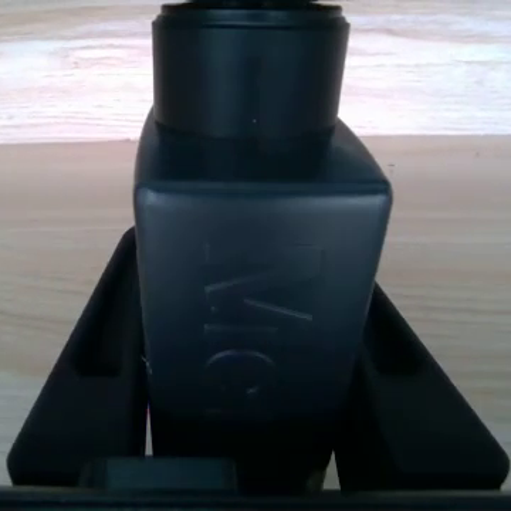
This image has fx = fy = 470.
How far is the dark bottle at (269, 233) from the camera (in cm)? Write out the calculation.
Physical span ≈ 3.5 cm
Opposite edges: (136, 233), (385, 233)
Span in pixels = 385 - 136 = 249 px
Distance = focal length · physical span / span in pixels = 470 · 3.5 / 249 = 6.6 cm
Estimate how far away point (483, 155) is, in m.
0.342
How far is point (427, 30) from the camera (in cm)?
34.2
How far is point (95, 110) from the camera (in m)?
0.418
